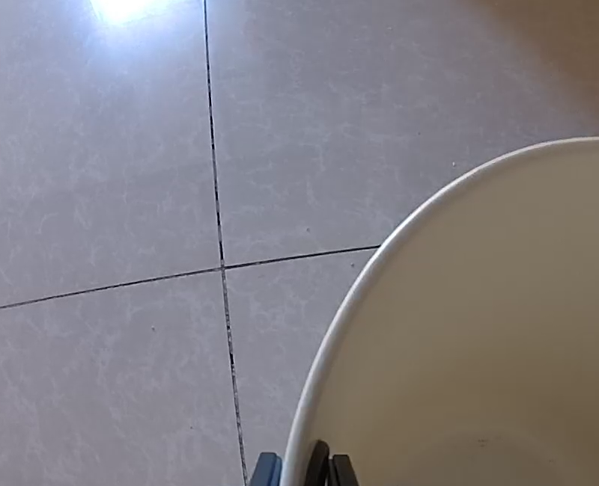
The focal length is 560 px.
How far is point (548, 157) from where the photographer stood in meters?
0.152

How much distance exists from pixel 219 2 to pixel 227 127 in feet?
0.738

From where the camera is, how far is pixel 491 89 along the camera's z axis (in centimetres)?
56.7

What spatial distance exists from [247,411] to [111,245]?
0.648 feet

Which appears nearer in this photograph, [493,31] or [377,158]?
[377,158]

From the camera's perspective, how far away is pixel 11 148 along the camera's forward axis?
0.557 m

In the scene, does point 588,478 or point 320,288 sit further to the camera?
point 320,288

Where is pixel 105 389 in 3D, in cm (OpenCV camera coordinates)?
(-15.6, 11.2, 41.5)

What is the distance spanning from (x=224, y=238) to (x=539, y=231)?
34.4 cm

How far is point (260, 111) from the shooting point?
556mm

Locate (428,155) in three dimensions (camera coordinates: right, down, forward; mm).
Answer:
(121, -85, 520)

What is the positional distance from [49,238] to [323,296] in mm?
264

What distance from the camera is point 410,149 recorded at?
523mm

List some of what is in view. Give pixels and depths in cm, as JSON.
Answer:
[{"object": "white bin", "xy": [597, 357], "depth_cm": 19.0}, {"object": "glossy tiled floor", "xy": [13, 170], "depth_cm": 54.0}]

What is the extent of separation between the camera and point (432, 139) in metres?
0.530

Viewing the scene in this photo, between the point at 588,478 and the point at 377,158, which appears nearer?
the point at 588,478

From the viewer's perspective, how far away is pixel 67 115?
0.573 meters

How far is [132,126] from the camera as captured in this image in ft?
1.825
